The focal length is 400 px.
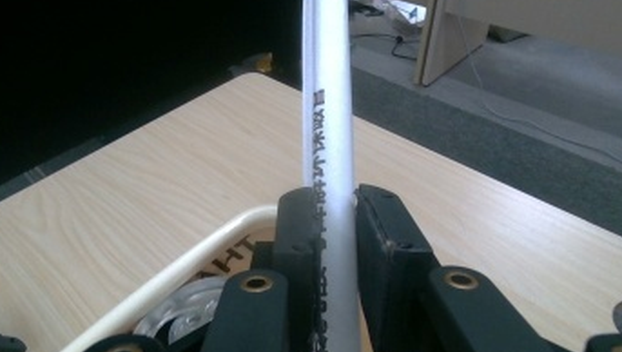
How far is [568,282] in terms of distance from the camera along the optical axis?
334 mm

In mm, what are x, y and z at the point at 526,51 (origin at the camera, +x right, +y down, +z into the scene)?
(1037, -596, 1941)

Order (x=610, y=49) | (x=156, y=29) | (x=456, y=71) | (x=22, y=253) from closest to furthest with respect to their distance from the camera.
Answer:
(x=22, y=253), (x=156, y=29), (x=610, y=49), (x=456, y=71)

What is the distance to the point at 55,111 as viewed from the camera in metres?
0.763

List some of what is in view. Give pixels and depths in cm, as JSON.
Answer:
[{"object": "white tube", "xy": [327, 109], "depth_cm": 11.8}]

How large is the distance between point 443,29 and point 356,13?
823mm

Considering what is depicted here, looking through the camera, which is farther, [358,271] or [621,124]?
[621,124]

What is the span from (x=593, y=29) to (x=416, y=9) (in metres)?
0.986

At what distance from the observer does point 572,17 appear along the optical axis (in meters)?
1.272

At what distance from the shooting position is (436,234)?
0.374m

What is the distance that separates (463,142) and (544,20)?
0.459 meters

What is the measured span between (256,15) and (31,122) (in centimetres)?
58.6

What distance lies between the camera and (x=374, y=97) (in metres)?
1.685

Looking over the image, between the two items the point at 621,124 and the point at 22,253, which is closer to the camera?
the point at 22,253

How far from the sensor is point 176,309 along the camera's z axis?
16.7cm

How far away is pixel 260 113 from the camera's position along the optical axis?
520 millimetres

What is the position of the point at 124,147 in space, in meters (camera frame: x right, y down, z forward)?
(-0.228, -0.034, 0.474)

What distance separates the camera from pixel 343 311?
8.6 centimetres
